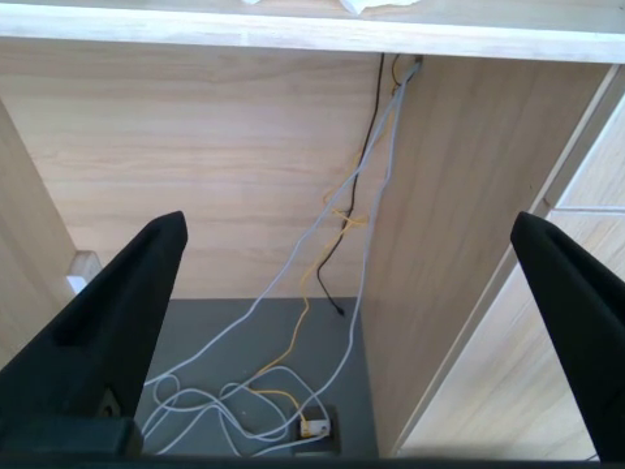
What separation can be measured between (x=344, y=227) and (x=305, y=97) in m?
0.359

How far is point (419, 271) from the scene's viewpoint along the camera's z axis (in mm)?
727

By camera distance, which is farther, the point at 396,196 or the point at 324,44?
the point at 396,196

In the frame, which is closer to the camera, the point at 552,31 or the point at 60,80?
the point at 552,31

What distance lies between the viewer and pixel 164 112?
0.876 meters

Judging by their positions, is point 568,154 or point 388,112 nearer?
point 568,154

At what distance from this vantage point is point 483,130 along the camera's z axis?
50.2 centimetres

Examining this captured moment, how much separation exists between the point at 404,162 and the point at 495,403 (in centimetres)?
44.4

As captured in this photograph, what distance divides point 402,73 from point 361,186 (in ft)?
0.945

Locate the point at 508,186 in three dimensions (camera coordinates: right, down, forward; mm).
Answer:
(198, -47, 434)

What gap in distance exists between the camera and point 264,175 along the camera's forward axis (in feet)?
3.235

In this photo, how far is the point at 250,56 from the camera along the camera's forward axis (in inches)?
31.85

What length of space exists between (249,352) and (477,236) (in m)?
0.834

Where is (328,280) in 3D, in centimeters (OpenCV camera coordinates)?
(5.1, 13.5, 124.6)

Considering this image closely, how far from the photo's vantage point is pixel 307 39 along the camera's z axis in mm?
250

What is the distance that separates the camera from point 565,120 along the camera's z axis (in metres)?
0.342

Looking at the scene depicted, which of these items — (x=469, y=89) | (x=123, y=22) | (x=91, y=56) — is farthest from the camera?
(x=91, y=56)

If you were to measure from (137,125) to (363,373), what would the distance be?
2.658ft

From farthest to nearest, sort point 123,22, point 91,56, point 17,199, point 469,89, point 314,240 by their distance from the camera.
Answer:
point 314,240 > point 17,199 > point 91,56 > point 469,89 > point 123,22

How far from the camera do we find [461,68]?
0.574 metres

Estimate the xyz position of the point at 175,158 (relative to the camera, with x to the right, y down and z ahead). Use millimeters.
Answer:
(-293, -163, 951)

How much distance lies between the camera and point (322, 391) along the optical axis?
111.6 centimetres

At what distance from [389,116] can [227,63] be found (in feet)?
1.052
